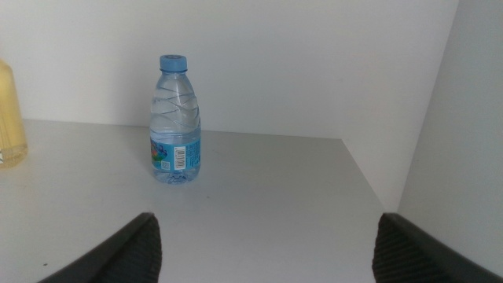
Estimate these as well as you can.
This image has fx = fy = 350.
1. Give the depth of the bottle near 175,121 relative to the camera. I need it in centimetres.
46.1
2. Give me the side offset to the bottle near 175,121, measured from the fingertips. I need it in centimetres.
left: 10.7
